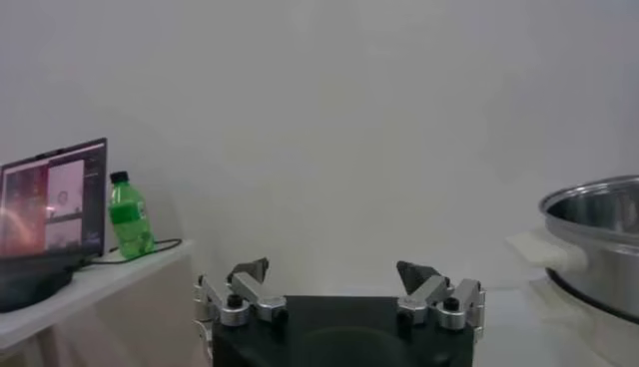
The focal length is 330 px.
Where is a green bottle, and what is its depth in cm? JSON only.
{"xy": [129, 215], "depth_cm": 61.5}
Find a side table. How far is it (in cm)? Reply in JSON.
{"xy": [89, 284], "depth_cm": 50.3}
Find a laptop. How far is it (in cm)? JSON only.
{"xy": [52, 215], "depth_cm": 74.0}
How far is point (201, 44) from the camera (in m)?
0.749
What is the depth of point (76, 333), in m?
1.063
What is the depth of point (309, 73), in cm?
68.6
